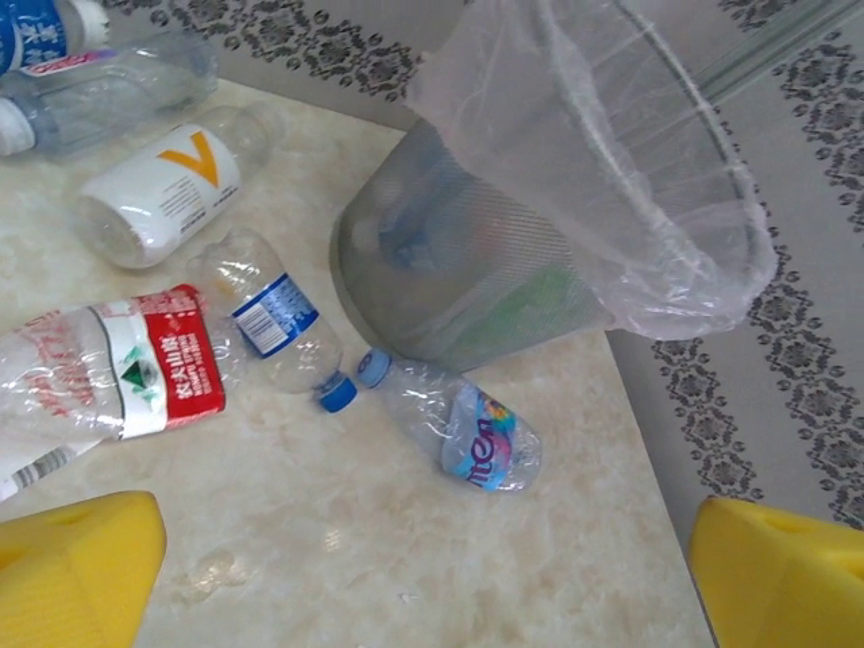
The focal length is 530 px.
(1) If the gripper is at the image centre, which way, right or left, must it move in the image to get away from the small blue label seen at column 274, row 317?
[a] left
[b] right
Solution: b
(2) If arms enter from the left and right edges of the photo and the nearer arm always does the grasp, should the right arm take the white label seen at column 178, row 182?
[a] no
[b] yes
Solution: a
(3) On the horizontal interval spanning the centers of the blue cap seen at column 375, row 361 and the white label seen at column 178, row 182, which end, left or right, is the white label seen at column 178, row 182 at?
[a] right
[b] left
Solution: b
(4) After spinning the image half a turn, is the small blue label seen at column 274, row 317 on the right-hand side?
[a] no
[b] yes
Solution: b
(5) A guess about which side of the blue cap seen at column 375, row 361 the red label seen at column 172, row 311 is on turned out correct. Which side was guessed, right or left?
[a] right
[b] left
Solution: b
